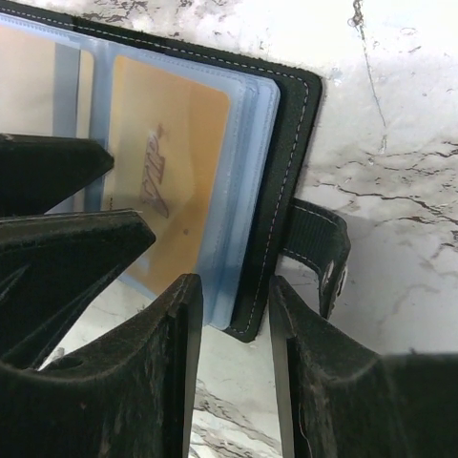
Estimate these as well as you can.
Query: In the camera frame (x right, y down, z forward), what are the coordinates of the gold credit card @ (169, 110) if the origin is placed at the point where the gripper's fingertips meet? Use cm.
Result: [-2.2, -6.1, -0.6]
